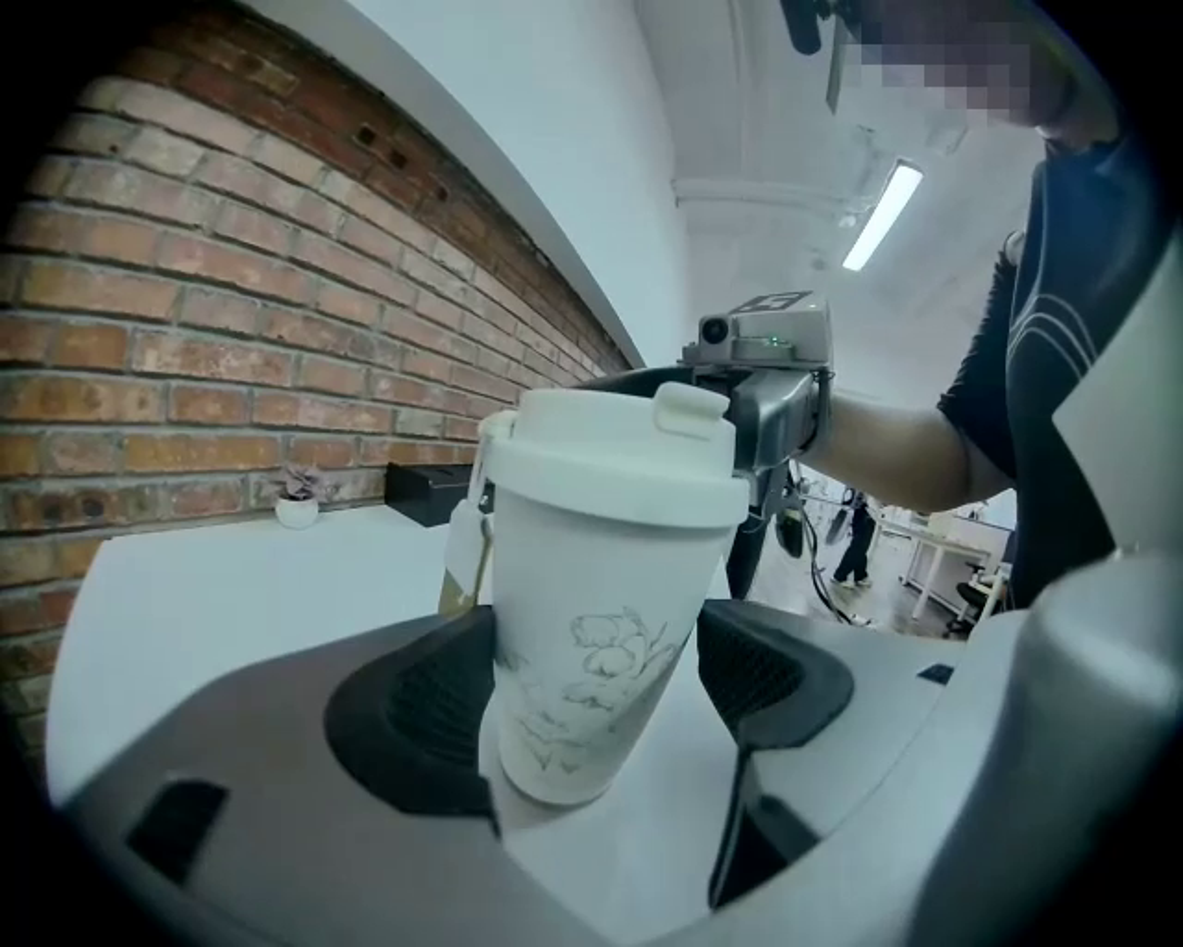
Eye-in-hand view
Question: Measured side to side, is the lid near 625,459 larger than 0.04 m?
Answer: no

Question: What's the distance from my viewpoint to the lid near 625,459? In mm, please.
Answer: 54 mm

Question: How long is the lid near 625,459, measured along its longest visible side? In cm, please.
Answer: 5.7 cm

